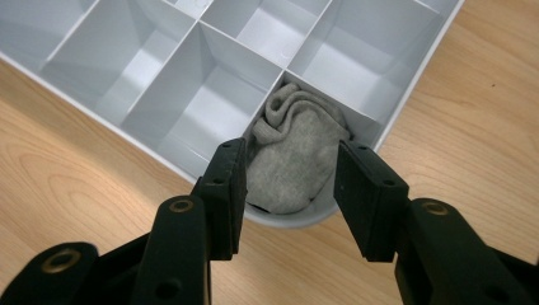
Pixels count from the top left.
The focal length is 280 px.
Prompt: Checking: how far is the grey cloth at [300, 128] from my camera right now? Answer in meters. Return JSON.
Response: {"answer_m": 0.167}

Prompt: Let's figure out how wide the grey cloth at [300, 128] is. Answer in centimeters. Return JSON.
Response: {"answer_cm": 5.6}

